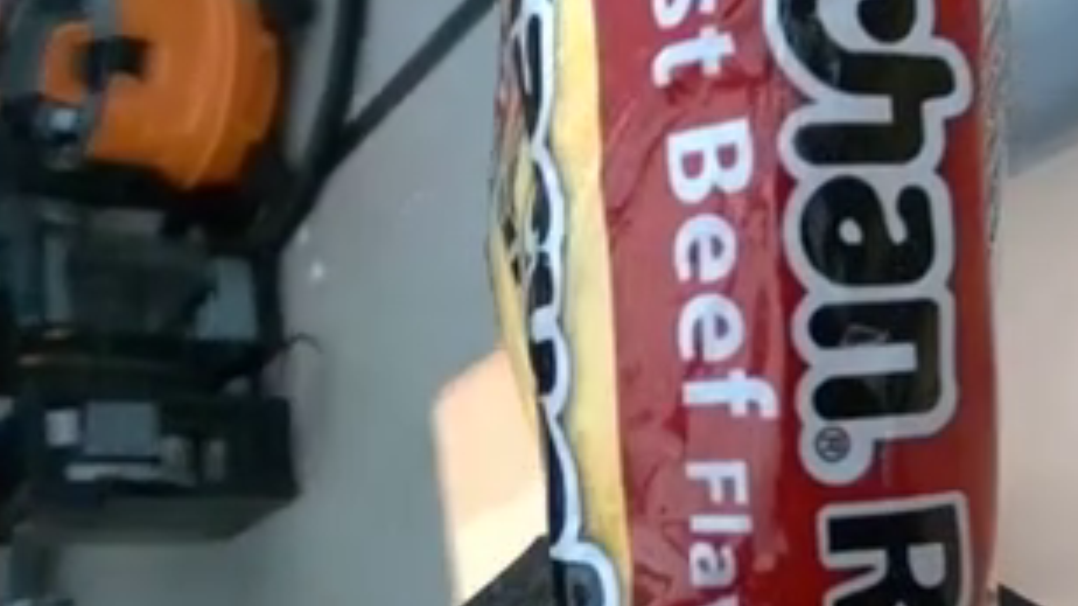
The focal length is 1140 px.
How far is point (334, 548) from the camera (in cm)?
225.5
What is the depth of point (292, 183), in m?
2.48
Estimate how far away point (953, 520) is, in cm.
6.7
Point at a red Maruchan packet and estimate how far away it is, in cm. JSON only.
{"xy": [775, 285], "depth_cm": 6.4}
